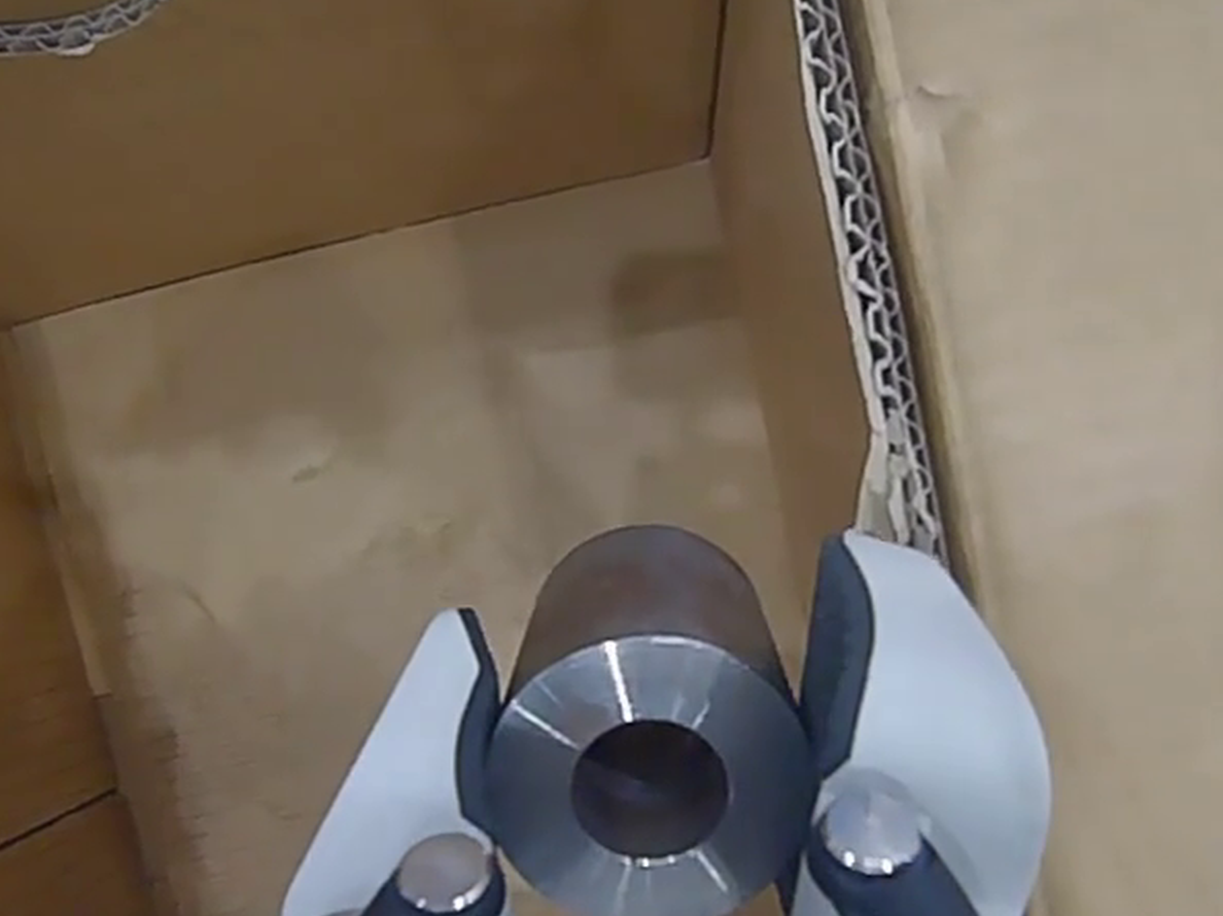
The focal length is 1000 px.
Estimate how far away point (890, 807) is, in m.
0.090
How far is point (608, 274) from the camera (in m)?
0.291
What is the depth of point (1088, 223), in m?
0.128
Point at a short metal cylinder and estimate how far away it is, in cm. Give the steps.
Pixel: (645, 754)
Edges: (495, 729), (804, 729)
Apparent span = 804 - 495 = 309 px
Physical span: about 3.2 cm
Distance = focal length * physical span / apparent span = 1000 * 3.2 / 309 = 10.4 cm
